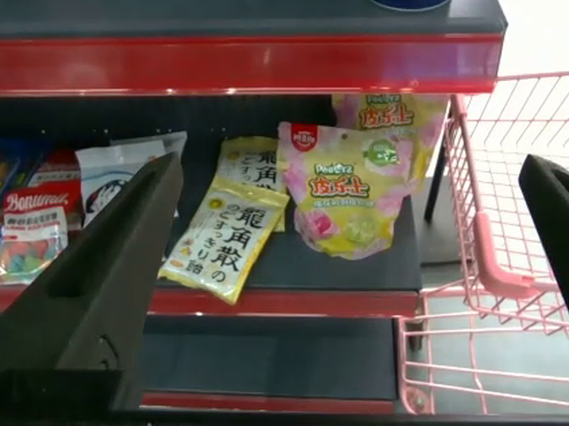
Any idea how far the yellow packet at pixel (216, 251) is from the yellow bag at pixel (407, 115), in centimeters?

approx. 34.3 centimeters

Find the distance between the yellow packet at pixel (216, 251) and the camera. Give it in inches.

approx. 25.6 inches

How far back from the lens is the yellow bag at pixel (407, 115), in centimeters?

approx. 65.0 centimeters

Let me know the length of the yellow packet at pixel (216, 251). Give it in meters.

approx. 0.182 meters

